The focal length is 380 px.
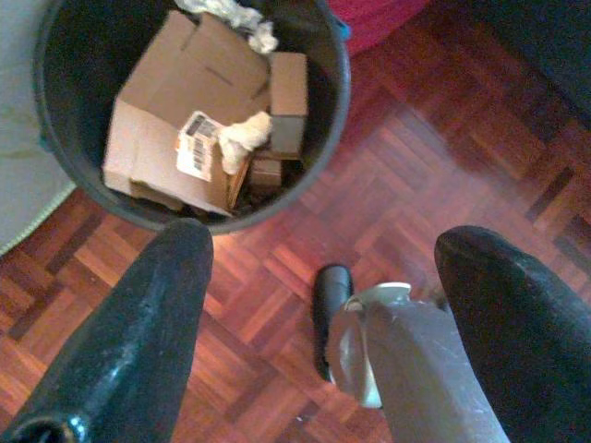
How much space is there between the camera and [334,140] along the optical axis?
0.368m

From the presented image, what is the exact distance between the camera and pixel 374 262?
0.637 metres

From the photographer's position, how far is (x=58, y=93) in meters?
0.335

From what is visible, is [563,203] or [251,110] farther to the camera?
[563,203]

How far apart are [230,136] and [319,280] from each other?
29.0cm

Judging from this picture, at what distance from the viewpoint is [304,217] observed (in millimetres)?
628

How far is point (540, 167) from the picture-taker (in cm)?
67.7

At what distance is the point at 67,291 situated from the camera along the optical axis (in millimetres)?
608

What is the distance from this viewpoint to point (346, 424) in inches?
24.41

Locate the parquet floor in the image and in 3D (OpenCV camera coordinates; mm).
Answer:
(442, 157), at (259, -118, 657)

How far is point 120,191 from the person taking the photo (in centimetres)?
38.1

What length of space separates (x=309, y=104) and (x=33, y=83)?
0.267m

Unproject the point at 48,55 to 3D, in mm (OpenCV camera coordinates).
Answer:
(-219, -147, 319)

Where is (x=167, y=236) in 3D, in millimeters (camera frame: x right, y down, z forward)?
(-29, 3, 83)

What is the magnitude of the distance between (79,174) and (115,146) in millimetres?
52

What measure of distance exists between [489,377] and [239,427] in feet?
2.042

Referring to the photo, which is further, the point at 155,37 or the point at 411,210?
the point at 411,210

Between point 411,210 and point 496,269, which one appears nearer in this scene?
point 496,269
